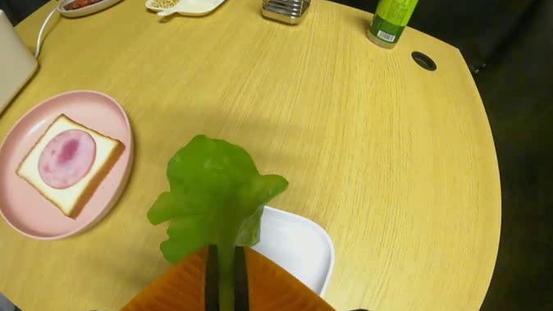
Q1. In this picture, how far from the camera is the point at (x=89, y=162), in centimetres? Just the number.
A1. 23.6

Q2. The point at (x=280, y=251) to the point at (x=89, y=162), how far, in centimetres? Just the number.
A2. 22.4

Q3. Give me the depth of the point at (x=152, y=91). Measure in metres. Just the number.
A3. 0.322

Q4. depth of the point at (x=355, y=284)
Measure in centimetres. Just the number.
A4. 23.4

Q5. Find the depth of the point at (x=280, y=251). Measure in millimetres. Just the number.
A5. 240

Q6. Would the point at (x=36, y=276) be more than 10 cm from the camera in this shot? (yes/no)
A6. yes

